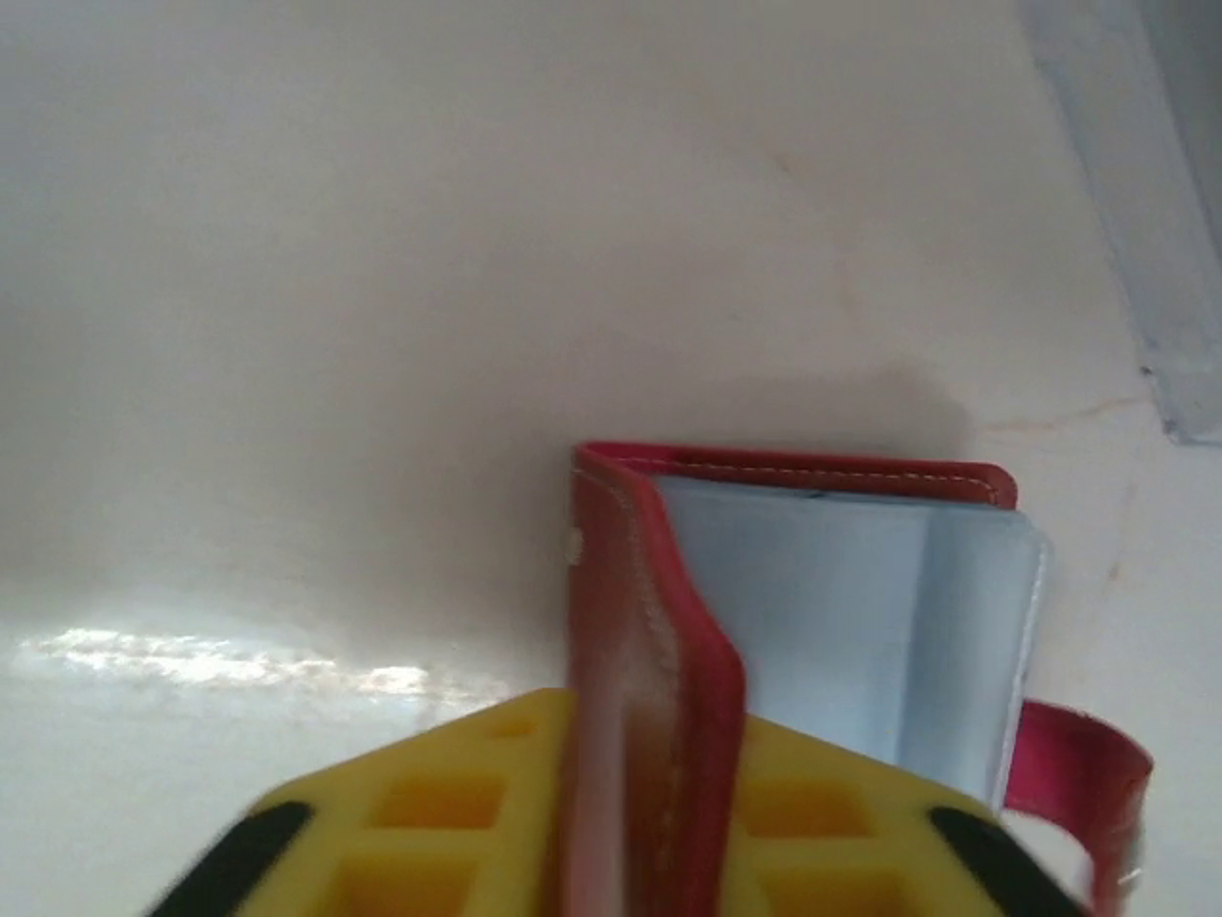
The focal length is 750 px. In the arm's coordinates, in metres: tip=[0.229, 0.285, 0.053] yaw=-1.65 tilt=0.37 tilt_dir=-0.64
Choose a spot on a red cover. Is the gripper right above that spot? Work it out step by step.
Red cover: pixel (663, 807)
Going straight down, the gripper lands at: (585, 648)
Offset right in the picture: about -0.001 m
Offset up in the picture: about 0.006 m, after correcting for the viewing angle (in raw pixels, the point is below the landing spot)
Picture right, in the arm's axes = (cos(yaw), sin(yaw)) = (cos(-1.65), sin(-1.65)) = (-0.079, -0.997)
Picture up, in the arm's axes = (-sin(yaw), cos(yaw)) = (0.997, -0.079)
Move = offset right * picture right + offset up * picture up = -0.001 * (-0.079, -0.997) + 0.006 * (0.997, -0.079) = (0.006, 0.001) m
Goal = tip + move = (0.229, 0.285) + (0.006, 0.001) = (0.235, 0.286) m
Distance to move = sqrt(0.006^2 + 0.001^2) = 0.006 m
Lined up (within 0.02 m)? 0.006 < 0.02, so yes
